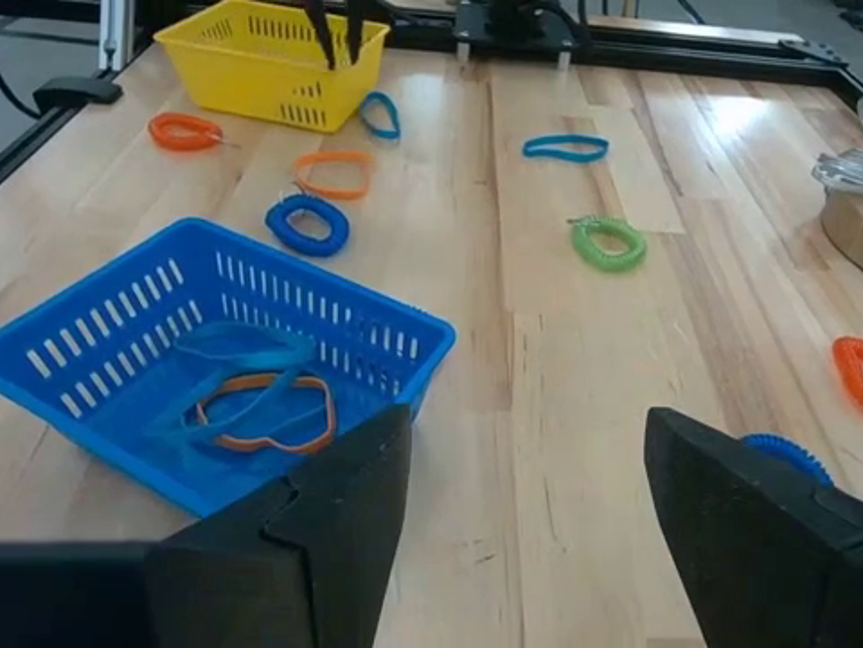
Prompt: which way to nudge the arm for the blue tray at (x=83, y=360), left or right
Tell me briefly.
Response: left

Prompt: Horizontally speaking, is the orange coil at (x=854, y=351) right of the tool tip? Return a boolean.
Response: true

Prompt: What's the forward offset of the blue tray from the fingertips along the tool axis? A rough figure will do. Tell me briefly.
Response: 5 inches along the approach axis.

